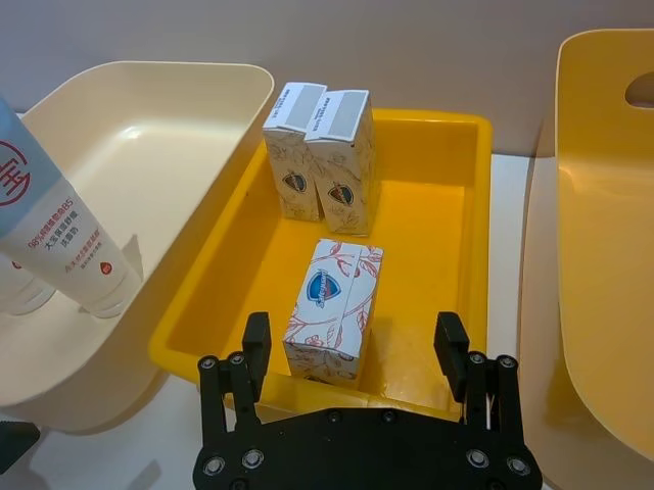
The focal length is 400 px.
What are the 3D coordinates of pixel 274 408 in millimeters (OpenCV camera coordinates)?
(-27, 82, 200)

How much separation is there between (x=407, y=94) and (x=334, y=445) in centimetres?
33.7

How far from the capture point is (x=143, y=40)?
417 millimetres

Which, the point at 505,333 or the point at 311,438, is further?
the point at 505,333

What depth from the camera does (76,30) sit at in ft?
1.423

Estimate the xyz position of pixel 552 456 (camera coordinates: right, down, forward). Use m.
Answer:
(0.106, 0.101, 0.188)

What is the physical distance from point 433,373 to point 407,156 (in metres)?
0.184

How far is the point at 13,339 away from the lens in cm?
32.7

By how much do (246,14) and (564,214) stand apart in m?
0.330

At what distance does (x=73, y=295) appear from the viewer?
0.970ft

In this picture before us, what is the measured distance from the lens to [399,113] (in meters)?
0.331

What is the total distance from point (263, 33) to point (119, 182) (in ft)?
0.730

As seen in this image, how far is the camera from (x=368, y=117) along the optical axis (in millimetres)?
296

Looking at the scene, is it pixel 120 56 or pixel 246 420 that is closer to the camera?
pixel 246 420

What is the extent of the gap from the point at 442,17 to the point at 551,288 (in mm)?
242

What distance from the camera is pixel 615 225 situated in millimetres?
323

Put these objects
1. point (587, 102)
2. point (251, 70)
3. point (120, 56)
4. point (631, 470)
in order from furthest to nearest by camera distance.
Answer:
point (120, 56), point (251, 70), point (587, 102), point (631, 470)

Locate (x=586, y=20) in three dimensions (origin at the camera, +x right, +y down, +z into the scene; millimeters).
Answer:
(186, -162, 287)

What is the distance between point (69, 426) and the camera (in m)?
0.248

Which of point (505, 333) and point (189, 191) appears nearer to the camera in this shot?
point (505, 333)

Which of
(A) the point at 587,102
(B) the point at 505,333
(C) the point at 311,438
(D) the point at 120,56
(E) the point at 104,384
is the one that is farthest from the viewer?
(D) the point at 120,56

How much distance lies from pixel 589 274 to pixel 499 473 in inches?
9.85

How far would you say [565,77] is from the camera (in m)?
0.308
